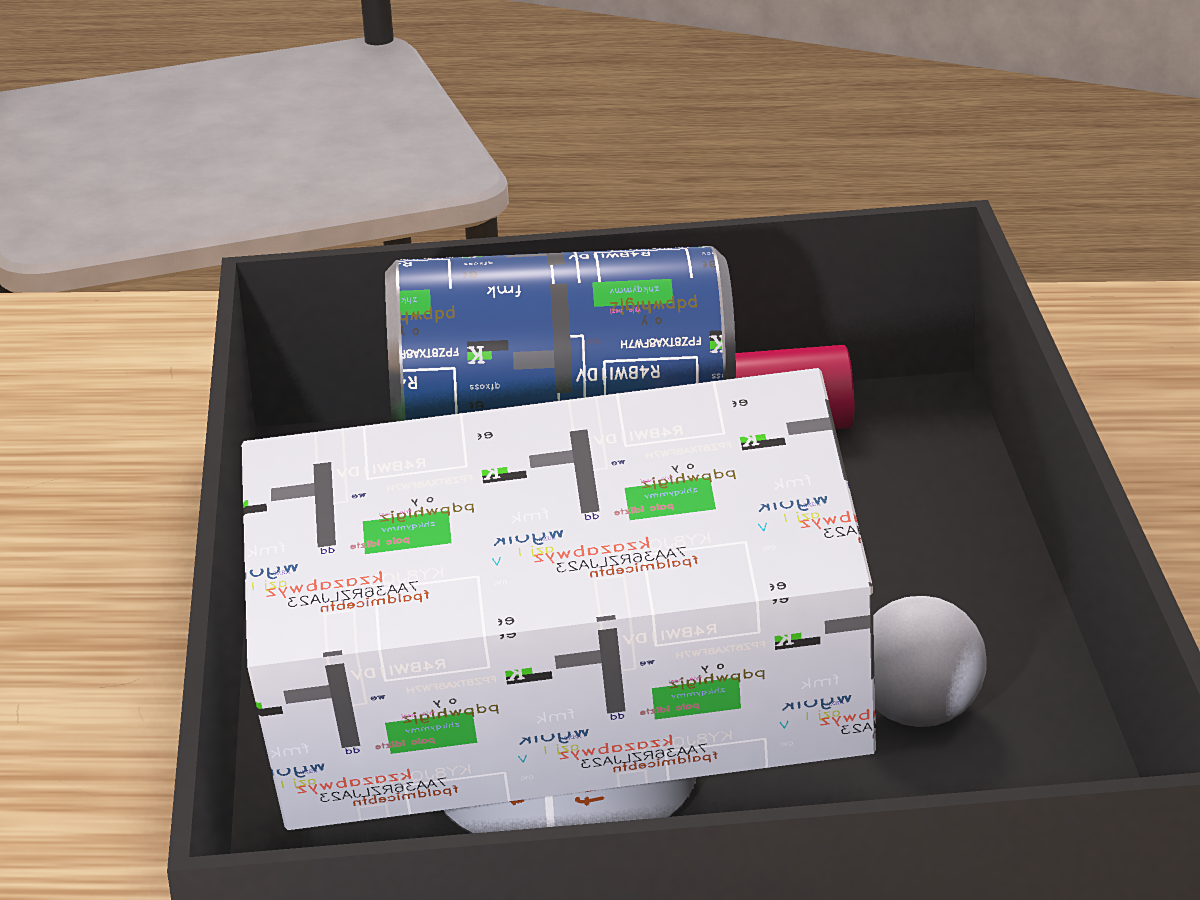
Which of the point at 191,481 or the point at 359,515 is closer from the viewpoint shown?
the point at 359,515

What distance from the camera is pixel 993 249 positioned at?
114.0 cm

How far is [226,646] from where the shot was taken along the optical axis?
985mm

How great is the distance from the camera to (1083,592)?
1.020 metres

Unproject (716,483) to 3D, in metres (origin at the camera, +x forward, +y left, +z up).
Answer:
(0.892, -0.035, -0.010)

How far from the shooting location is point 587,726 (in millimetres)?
885

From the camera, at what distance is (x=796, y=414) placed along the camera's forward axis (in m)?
0.911

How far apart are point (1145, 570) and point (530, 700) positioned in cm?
19.8

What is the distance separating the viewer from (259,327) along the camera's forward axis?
117.3 centimetres

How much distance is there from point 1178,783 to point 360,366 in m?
0.457

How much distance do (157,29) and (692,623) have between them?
3.534 m

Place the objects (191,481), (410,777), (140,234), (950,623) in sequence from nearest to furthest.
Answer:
(410,777) < (950,623) < (191,481) < (140,234)

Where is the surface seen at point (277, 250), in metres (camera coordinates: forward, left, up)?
(2.512, 0.270, 0.167)

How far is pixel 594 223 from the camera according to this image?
3.604m

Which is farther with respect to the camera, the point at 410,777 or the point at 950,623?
the point at 950,623

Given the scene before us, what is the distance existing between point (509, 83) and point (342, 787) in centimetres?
318.3

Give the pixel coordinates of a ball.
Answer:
(926,661)

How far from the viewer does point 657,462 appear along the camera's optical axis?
35.47 inches
